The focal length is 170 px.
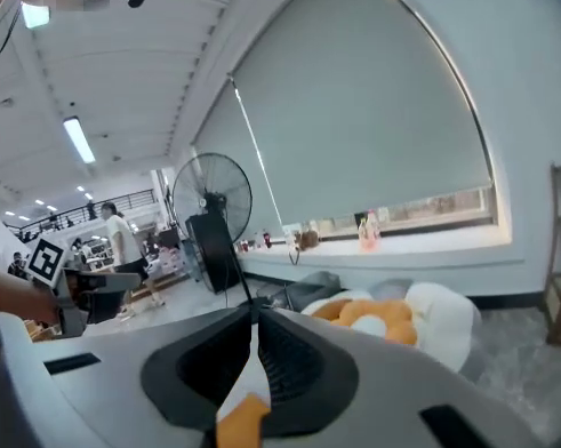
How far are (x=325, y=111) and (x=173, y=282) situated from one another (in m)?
3.641

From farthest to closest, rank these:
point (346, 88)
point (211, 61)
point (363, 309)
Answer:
point (211, 61)
point (346, 88)
point (363, 309)

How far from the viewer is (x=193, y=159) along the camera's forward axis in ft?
4.093

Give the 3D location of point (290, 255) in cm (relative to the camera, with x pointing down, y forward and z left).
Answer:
(29.0, 158.5, -9.7)

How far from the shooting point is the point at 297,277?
63.00 inches

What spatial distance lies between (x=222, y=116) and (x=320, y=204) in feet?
5.957

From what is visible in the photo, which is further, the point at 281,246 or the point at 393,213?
the point at 281,246

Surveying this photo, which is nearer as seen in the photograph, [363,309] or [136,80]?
[363,309]

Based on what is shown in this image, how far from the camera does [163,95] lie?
5.845ft

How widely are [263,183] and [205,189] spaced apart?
29.07 inches

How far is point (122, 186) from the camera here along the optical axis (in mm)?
4826

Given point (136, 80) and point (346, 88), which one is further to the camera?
point (136, 80)

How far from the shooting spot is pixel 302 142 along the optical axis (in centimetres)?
139.9

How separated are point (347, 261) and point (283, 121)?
129.4 cm

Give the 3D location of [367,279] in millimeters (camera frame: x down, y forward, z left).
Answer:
(374, 1111, -595)

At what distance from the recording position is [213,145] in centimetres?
242.4

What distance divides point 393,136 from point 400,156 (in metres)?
0.128

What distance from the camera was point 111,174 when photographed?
2427 millimetres

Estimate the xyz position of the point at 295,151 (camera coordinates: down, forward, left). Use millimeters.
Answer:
(-644, 1475, -142)

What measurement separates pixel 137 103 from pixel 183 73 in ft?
2.634

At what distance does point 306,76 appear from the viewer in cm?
113.8

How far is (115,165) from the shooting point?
8.177 feet

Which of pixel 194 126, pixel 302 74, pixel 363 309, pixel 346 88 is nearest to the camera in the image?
pixel 363 309
